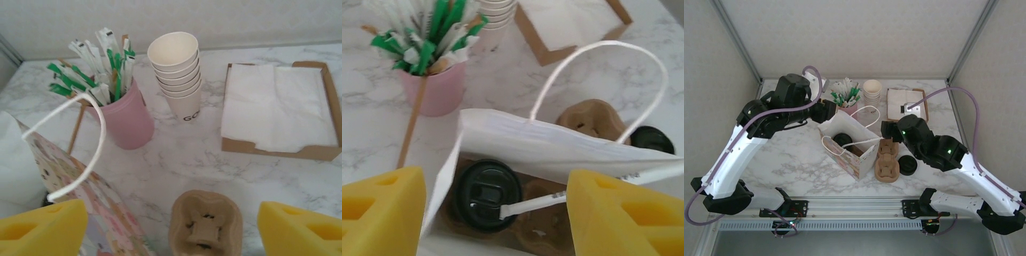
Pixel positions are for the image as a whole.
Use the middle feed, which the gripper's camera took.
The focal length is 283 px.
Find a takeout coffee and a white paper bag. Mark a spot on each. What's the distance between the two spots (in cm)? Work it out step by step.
Takeout coffee: at (484, 194), depth ≈ 33.7 cm
White paper bag: at (553, 150), depth ≈ 28.9 cm
Gap in the image plane ≈ 9.5 cm
Depth gap = 33.7 - 28.9 = 4.8 cm
Straight-line distance = √(gap in the image plane² + depth gap²) = √(9.5² + 4.8²) = 10.6 cm
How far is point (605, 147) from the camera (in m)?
0.252
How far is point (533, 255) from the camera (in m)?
0.385
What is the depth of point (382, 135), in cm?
47.7
